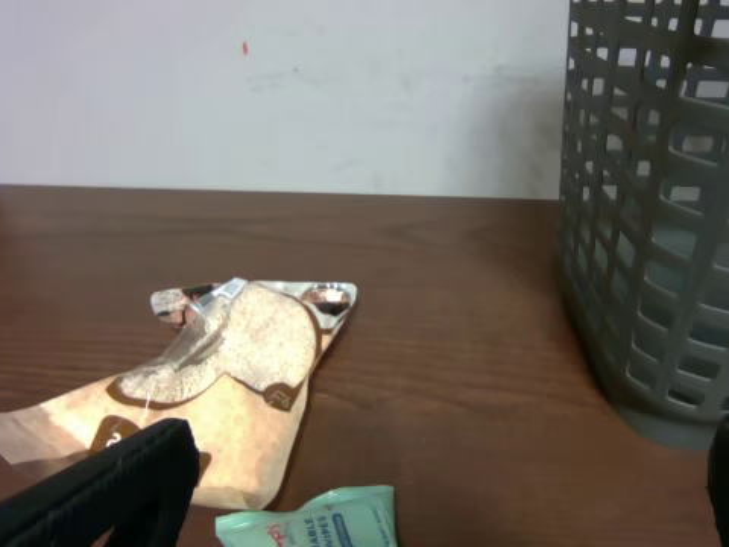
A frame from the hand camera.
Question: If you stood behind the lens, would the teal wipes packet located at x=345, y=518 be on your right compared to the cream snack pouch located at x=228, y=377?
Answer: Yes

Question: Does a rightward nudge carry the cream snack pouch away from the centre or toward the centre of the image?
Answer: Toward the centre

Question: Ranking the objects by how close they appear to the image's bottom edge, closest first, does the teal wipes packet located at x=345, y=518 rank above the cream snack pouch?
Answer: Yes

